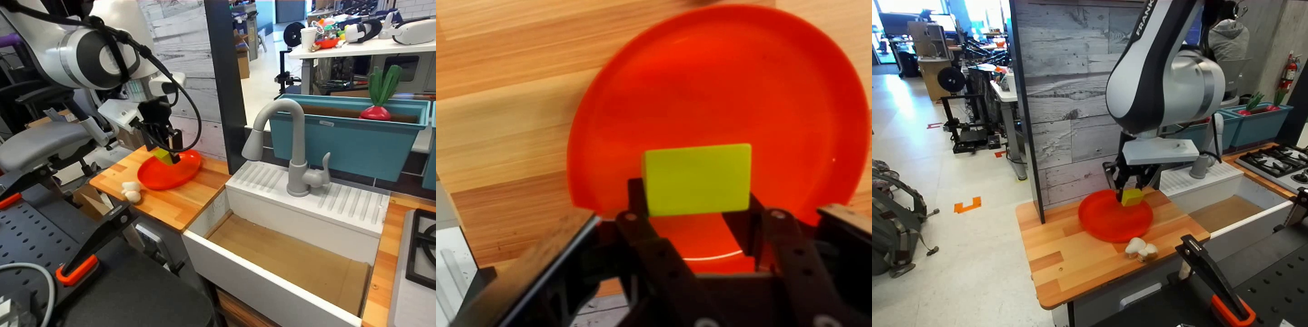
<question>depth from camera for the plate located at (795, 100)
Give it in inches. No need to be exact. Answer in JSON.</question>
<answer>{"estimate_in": 9}</answer>
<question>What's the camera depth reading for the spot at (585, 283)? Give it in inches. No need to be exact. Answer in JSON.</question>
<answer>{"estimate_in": 5}</answer>
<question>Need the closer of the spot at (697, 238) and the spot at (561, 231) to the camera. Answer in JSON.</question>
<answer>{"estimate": "spot at (561, 231)"}</answer>
